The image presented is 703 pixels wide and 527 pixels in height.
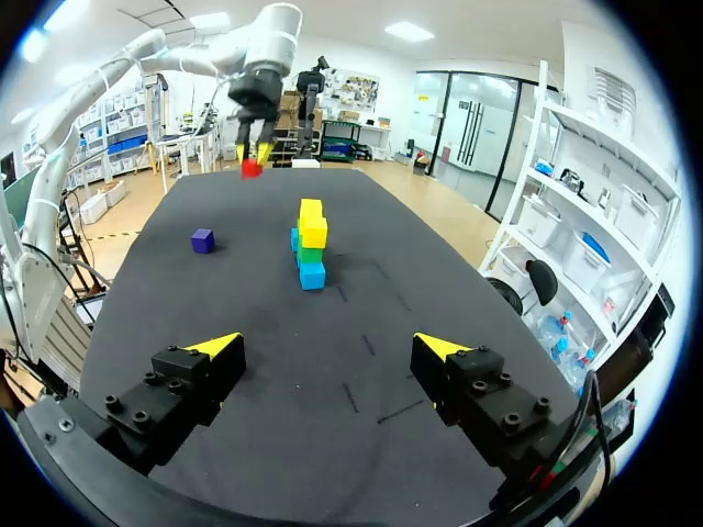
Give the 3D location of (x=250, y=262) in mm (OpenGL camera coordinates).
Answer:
(-137, -11, -351)

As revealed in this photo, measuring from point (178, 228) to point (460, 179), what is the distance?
13.677 ft

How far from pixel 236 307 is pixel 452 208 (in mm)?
3179

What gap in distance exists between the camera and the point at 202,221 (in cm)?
43.6

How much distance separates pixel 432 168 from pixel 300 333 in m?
4.60

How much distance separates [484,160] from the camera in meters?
2.93

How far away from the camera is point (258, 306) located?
284 millimetres

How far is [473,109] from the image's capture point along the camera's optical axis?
2.79 meters

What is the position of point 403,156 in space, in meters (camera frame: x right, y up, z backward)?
(1.389, 2.089, -4.424)

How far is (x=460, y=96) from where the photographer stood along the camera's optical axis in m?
2.94

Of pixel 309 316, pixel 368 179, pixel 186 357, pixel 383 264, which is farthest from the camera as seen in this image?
pixel 368 179

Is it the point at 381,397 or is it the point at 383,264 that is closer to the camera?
the point at 381,397

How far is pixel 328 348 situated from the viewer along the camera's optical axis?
0.25 meters

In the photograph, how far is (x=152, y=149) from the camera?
2901mm

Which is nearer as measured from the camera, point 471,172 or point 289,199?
point 289,199

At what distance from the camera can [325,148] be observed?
12.620 ft

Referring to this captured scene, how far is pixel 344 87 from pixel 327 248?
446.9cm

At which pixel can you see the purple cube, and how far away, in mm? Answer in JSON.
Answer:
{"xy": [203, 240], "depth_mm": 338}
